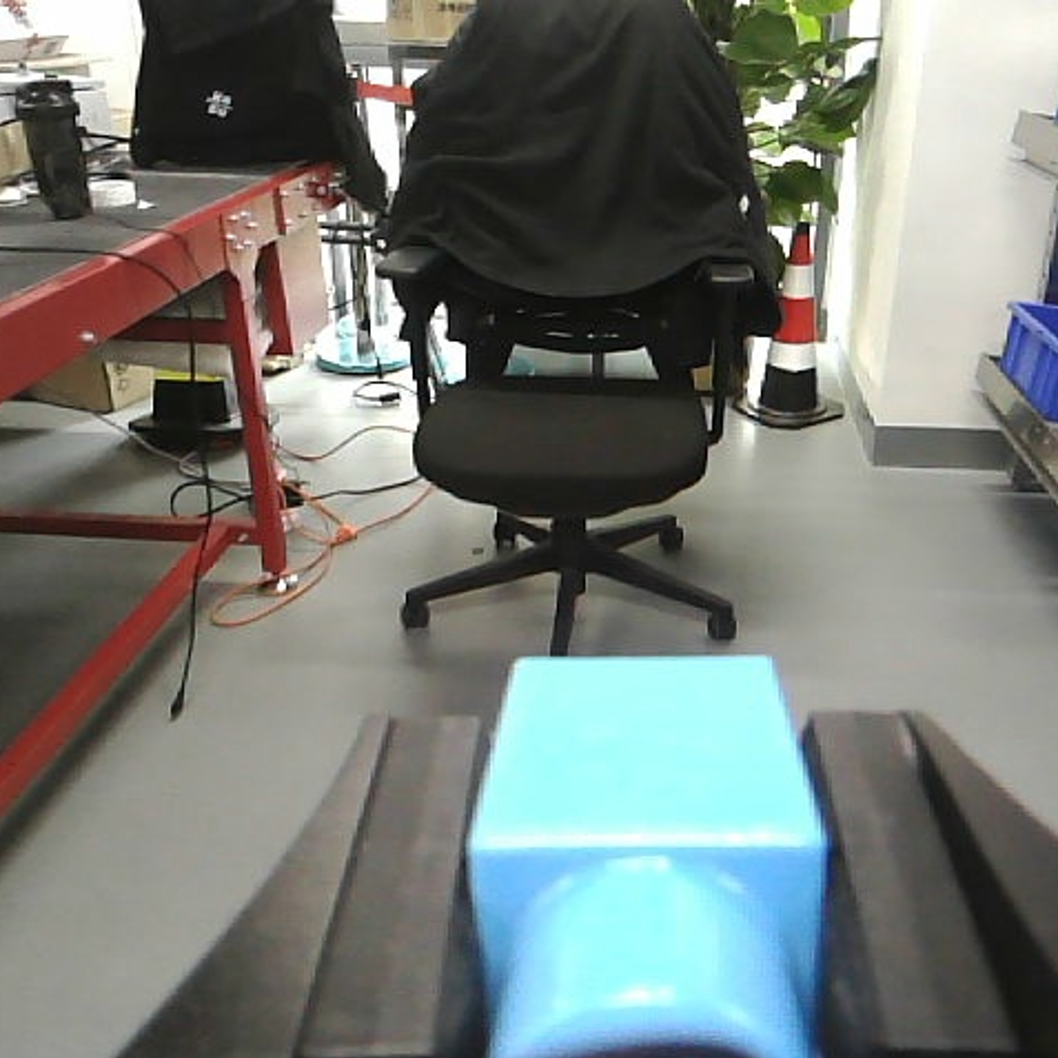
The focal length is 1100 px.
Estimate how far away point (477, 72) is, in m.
1.903
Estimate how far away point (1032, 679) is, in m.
1.914
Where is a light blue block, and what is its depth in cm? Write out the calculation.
Pixel: (648, 852)
Opposite edges: (469, 860), (823, 860)
Apparent span = 823 − 469 = 354 px
Real span ≈ 2.8 cm
Depth = focal length × real span / apparent span = 1100 × 2.8 / 354 = 8.7 cm
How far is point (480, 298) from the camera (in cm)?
197.4
